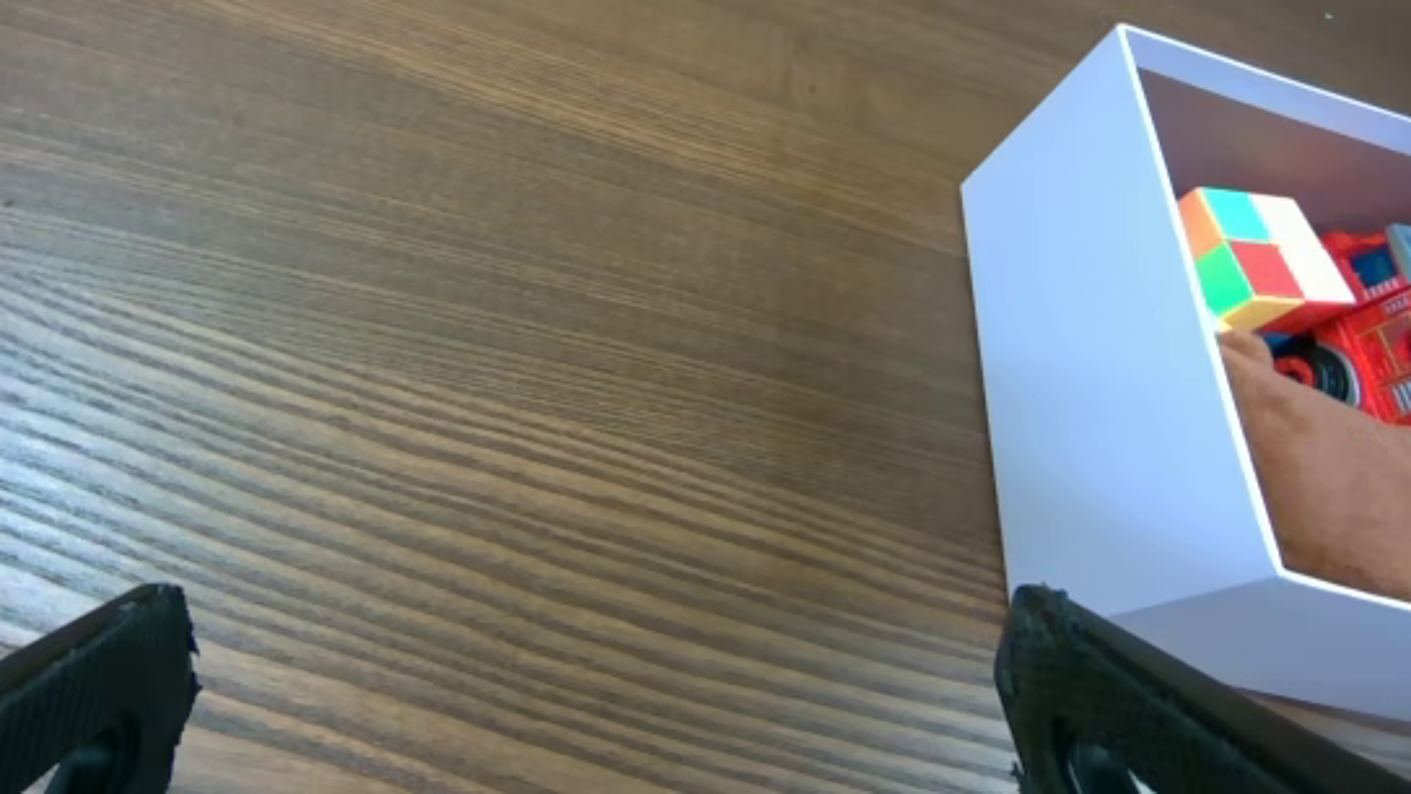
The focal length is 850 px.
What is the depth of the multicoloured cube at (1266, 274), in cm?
32.3
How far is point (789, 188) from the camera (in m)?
0.338
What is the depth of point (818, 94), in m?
0.371
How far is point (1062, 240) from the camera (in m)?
0.289
